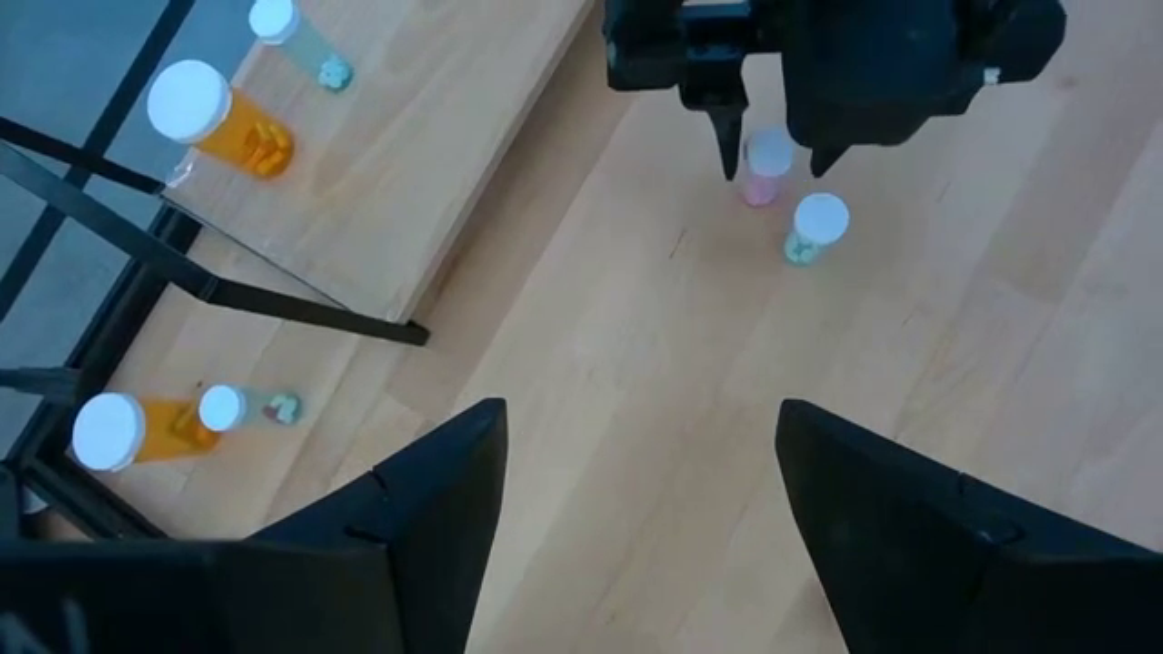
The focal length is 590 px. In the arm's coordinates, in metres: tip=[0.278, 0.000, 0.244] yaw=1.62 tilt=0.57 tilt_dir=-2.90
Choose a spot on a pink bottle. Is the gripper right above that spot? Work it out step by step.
Pink bottle: at (769, 151)
Where the gripper would land: (656, 450)
Gap right in the image ≈ 0.064 m
Gap up in the image ≈ 0.152 m
Image right, in the arm's axes = (cos(yaw), sin(yaw)) = (cos(1.62), sin(1.62)) = (-0.049, 0.999)
Image up, in the arm's axes = (-sin(yaw), cos(yaw)) = (-0.999, -0.049)
Move = gap right · image right + gap up · image up = 0.064 · (-0.049, 0.999) + 0.152 · (-0.999, -0.049) = (-0.155, 0.056) m
New position = tip + move = (0.278, 0.000) + (-0.155, 0.056) = (0.123, 0.056) m
Distance to move = √((-0.155)² + 0.056²) = 0.165 m
Lined up (within 0.02 m)? 0.165 ≥ 0.02, so no
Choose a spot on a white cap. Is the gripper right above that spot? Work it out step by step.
White cap: at (111, 416)
Where the gripper would land: (656, 450)
Gap right in the image ≈ -0.320 m
Gap up in the image ≈ 0.018 m
Image right, in the arm's axes = (cos(yaw), sin(yaw)) = (cos(1.62), sin(1.62)) = (-0.049, 0.999)
Image up, in the arm's axes = (-sin(yaw), cos(yaw)) = (-0.999, -0.049)
Move = gap right · image right + gap up · image up = -0.320 · (-0.049, 0.999) + 0.018 · (-0.999, -0.049) = (-0.002, -0.321) m
New position = tip + move = (0.278, 0.000) + (-0.002, -0.321) = (0.276, -0.321) m
Distance to move = √((-0.002)² + (-0.321)²) = 0.321 m
Lined up (within 0.02 m)? 0.321 ≥ 0.02, so no
